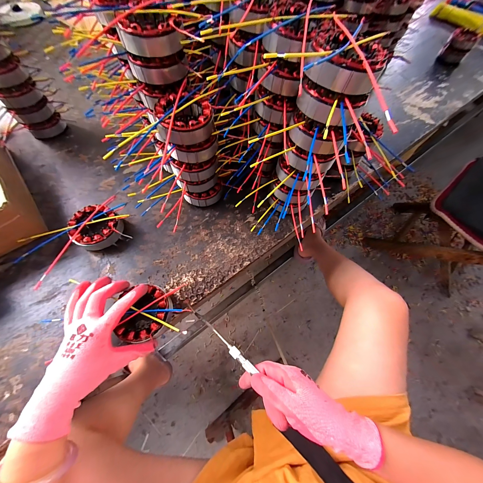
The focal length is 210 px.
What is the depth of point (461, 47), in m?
0.724
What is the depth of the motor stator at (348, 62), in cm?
23.6
